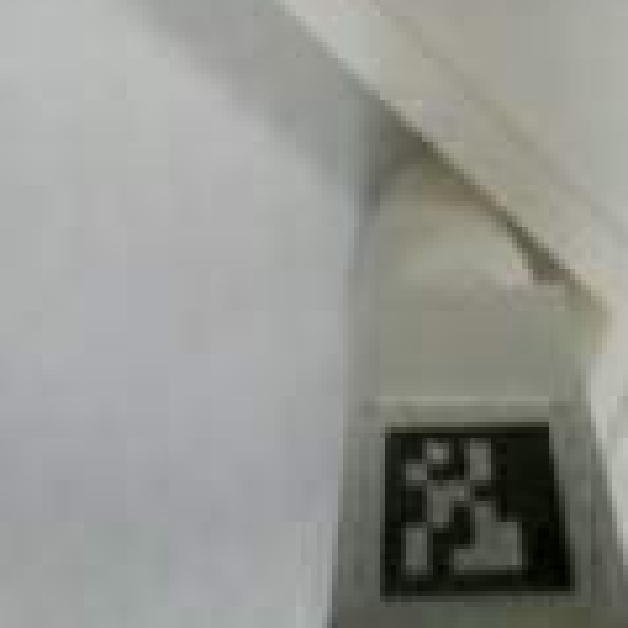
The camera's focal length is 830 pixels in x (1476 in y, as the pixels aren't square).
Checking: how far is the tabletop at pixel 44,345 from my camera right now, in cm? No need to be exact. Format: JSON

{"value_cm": 16}

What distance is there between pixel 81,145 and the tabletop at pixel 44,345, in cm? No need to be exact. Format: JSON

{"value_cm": 2}

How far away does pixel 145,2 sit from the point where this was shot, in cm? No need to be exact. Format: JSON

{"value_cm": 15}

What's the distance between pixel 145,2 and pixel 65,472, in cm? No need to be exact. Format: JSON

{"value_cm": 5}

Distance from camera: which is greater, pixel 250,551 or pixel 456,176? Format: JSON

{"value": "pixel 250,551"}

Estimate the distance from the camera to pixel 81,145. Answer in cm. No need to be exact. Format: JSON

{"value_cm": 15}

